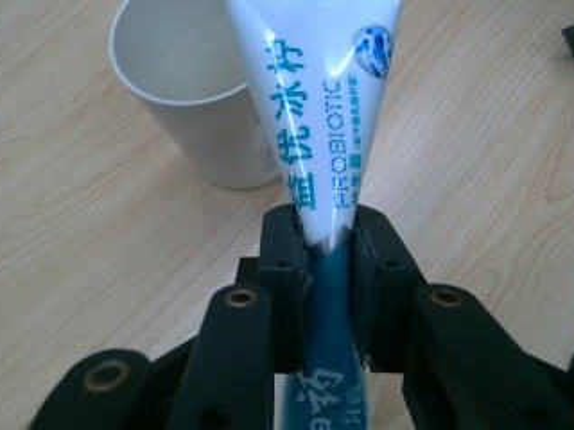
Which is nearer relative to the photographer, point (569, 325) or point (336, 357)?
point (336, 357)

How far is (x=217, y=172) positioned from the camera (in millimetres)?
211

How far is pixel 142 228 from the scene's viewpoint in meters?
0.237

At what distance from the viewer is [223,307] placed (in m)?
0.069

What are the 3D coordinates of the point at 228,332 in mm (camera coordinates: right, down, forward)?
(-9, 19, 63)

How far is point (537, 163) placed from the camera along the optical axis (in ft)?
0.738

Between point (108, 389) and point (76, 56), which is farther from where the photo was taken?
point (76, 56)

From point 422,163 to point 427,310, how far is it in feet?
0.589

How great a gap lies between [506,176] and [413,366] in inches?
7.41

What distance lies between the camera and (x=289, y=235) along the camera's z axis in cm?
9.0

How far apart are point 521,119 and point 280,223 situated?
8.26 inches

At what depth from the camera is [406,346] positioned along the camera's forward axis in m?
0.079

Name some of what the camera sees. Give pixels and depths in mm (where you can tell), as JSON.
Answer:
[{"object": "cup", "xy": [189, 99]}, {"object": "white toothpaste tube", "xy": [314, 126], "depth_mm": 88}]

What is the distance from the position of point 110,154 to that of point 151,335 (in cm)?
12.2

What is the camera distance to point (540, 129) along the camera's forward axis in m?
0.232

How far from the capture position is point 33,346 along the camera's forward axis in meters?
0.220

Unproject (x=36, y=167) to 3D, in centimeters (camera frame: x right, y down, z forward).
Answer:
(-16.9, -3.2, 25.9)

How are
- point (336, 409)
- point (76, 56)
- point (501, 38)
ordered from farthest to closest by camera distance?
1. point (76, 56)
2. point (501, 38)
3. point (336, 409)
